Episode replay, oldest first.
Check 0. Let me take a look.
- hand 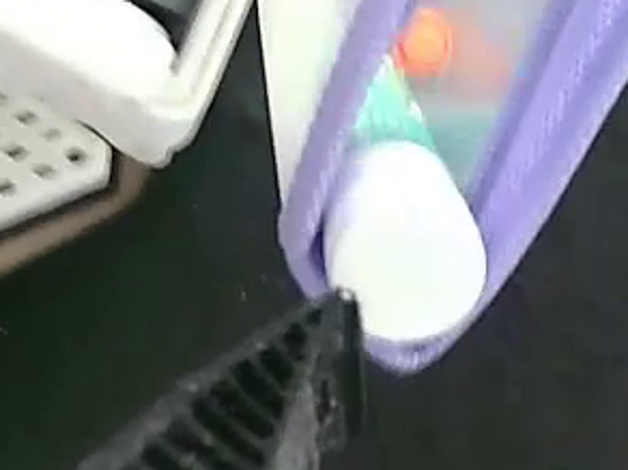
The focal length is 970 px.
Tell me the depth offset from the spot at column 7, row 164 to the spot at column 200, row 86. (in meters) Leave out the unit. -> -0.061
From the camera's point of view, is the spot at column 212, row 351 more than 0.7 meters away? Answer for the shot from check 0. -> no
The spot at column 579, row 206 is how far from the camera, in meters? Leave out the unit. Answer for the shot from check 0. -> 0.332
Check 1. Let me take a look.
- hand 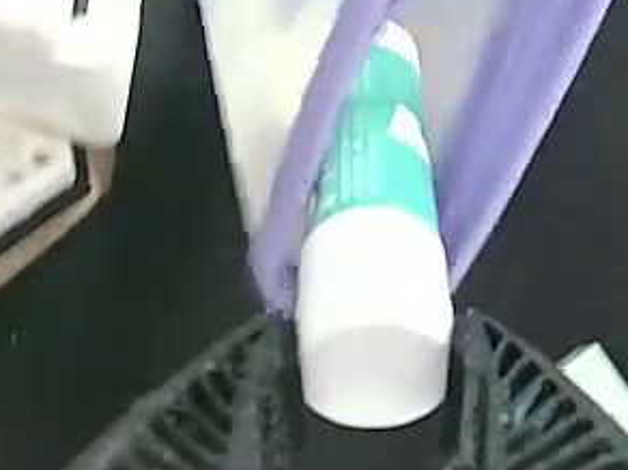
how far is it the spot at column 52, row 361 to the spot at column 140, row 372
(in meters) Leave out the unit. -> 0.025
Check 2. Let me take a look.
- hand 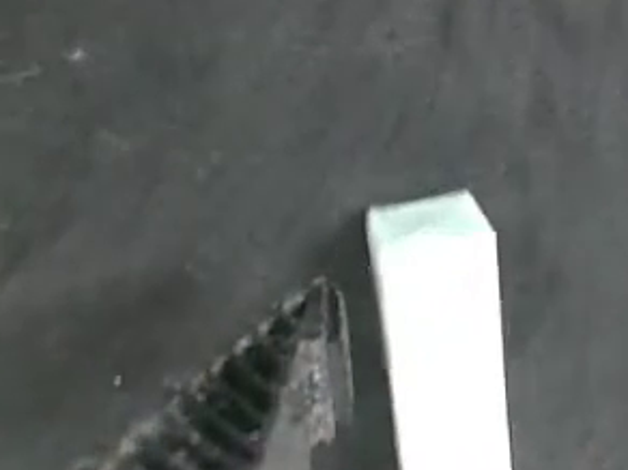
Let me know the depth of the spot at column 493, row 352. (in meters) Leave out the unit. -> 0.146
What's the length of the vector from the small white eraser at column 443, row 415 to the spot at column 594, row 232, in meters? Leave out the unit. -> 0.039
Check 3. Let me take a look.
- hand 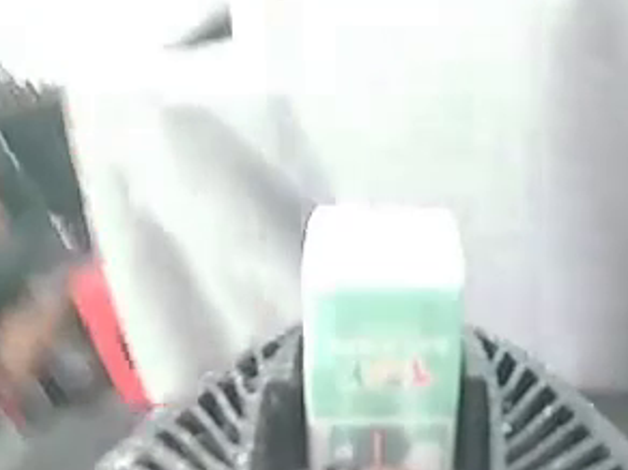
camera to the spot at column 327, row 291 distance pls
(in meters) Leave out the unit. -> 0.119
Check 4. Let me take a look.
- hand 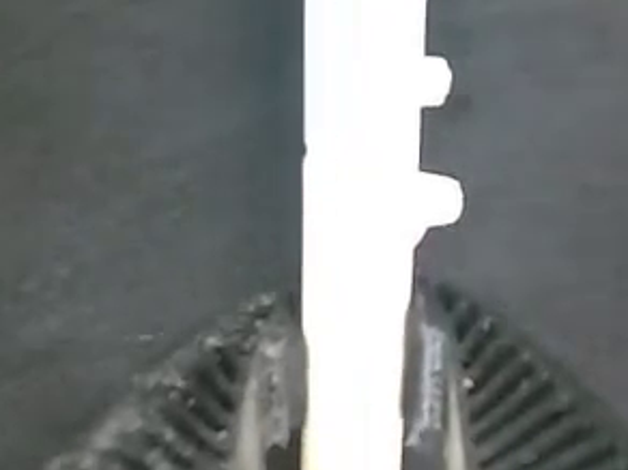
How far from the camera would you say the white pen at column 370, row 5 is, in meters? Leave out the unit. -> 0.104
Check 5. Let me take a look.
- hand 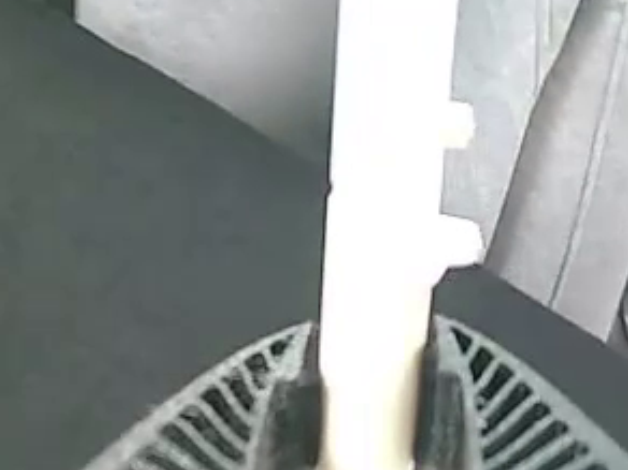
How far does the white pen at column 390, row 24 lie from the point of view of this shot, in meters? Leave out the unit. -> 0.112
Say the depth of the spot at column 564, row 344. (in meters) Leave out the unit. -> 0.449
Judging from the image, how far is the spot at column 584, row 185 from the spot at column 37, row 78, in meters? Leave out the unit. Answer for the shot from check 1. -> 0.192
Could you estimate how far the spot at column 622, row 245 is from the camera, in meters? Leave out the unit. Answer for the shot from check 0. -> 0.334
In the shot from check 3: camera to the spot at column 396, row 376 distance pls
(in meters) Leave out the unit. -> 0.123
